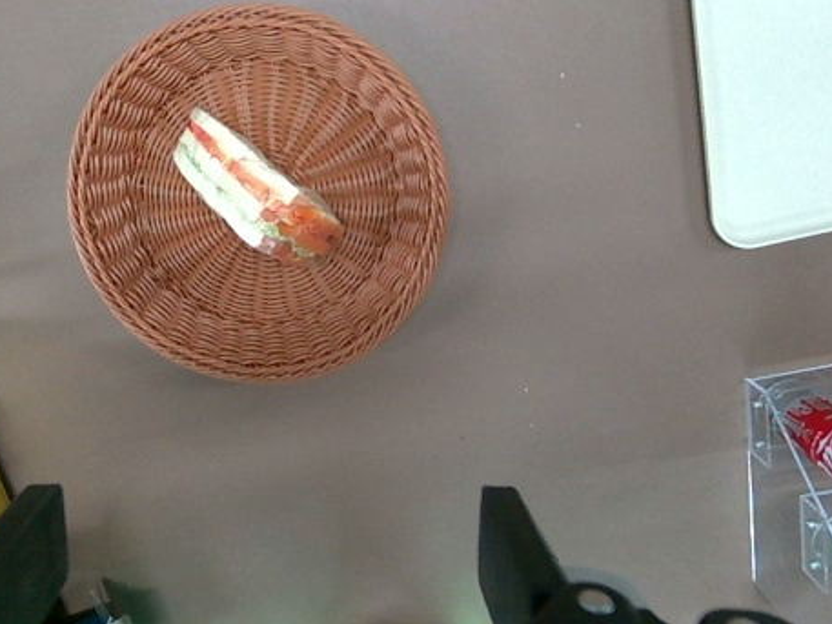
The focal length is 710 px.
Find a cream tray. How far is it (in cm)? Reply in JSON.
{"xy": [816, 64], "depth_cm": 55.4}
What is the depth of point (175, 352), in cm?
57.2
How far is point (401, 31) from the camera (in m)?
0.556
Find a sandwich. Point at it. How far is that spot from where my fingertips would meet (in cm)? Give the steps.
Where the fingertips would meet: pixel (278, 497), depth ≈ 16.3 cm
Sandwich: pixel (255, 184), depth ≈ 48.3 cm
Forward = object depth - fingertip depth = 48.3 - 16.3 = 32.0 cm
Right of the fingertips ≈ -3.9 cm
Down from the fingertips ≈ -11.2 cm
Total distance = √(forward² + right² + down²) = √(32.0² + (-3.9)² + (-11.2)²) = 34.1 cm
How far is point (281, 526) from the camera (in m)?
0.680
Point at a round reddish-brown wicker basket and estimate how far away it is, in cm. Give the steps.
Location: (135, 282)
Edge pixels: (68, 193), (448, 193)
Span in pixels = 448 - 68 = 380 px
Physical span ≈ 29.1 cm
Distance from the camera = focal length · physical span / span in pixels = 710 · 29.1 / 380 = 54.4 cm
